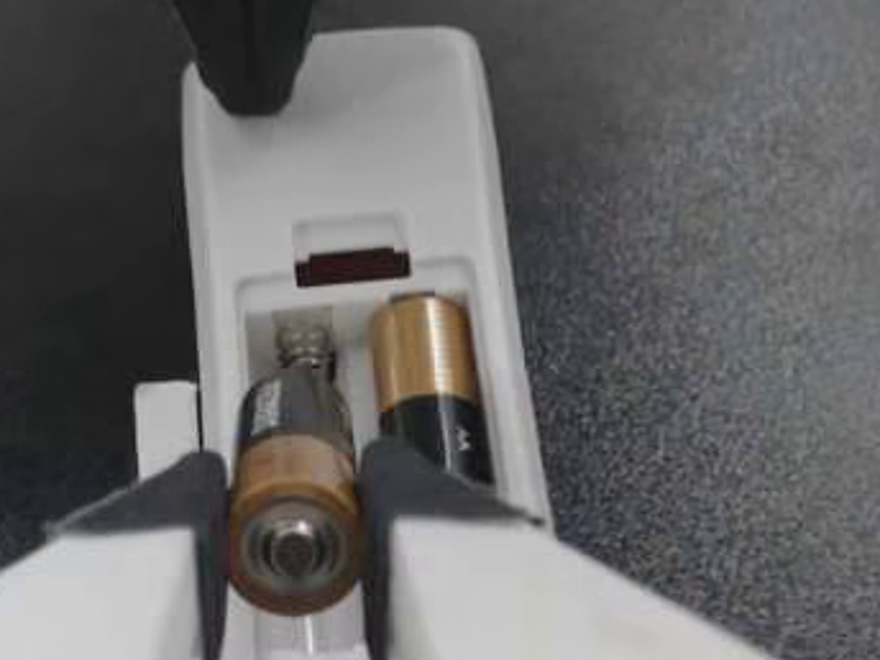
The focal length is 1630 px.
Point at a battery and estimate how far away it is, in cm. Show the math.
Location: (428, 385)
Endpoints: (378, 399), (479, 385)
Size in pixels = √((479 - 378)² + (399 - 385)²) = 102 px
Actual size ≈ 1.4 cm
Distance from the camera = focal length · actual size / size in pixels = 1630 · 1.4 / 102 = 22.4 cm
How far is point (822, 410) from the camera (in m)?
0.238
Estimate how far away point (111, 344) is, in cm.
25.2
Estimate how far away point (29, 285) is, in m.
0.258
